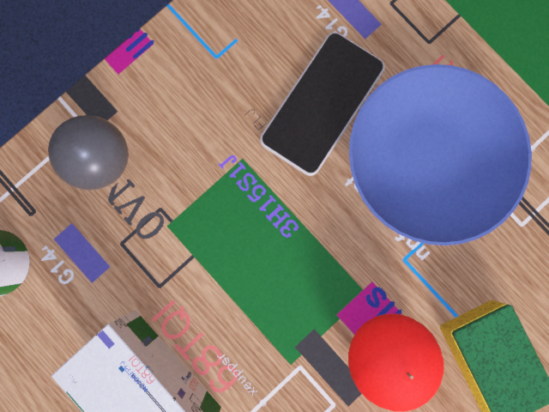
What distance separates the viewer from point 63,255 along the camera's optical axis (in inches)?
17.55

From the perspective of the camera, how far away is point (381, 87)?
426mm

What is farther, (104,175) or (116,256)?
(116,256)

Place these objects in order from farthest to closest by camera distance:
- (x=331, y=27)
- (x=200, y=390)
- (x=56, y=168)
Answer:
(x=331, y=27)
(x=200, y=390)
(x=56, y=168)

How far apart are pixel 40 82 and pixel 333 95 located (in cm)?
130.0

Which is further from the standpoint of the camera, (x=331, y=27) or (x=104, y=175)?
(x=331, y=27)

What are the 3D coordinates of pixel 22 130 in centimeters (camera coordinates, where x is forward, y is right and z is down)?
(45.6, -26.1, -7.9)

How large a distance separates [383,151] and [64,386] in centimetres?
36.2

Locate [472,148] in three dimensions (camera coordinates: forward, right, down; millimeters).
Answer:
(454, 204, -59)

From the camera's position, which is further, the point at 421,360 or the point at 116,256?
the point at 116,256

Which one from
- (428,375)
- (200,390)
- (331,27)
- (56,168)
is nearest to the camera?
(428,375)

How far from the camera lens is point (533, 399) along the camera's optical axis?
40.3cm

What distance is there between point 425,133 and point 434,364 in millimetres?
226

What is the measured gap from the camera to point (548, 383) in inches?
15.90

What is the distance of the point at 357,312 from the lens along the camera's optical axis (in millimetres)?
444

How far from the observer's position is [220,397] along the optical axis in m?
0.436

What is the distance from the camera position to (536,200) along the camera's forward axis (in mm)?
455

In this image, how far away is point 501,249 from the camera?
0.450m

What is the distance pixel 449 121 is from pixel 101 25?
4.379 ft

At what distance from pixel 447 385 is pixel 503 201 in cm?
19.1

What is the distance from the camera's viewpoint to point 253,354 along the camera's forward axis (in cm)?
44.0

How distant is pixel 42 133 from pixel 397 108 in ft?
1.203

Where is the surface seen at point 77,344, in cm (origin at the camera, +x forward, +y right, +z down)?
(43.9, -19.6, 13.8)
